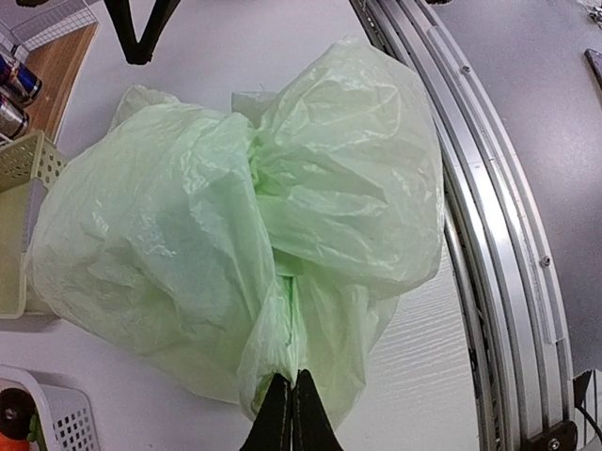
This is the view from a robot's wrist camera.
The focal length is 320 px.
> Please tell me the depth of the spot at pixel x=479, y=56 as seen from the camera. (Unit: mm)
336 millimeters from the camera.
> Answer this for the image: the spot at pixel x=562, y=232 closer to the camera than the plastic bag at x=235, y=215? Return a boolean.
false
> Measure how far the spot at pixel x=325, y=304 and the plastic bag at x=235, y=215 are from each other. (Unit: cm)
They're about 4.0 centimeters apart.
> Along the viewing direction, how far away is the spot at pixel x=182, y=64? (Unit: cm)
38.1 centimeters or so.
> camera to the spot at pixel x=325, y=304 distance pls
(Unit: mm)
That's 96 millimeters.
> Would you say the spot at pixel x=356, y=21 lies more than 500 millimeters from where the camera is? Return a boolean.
false
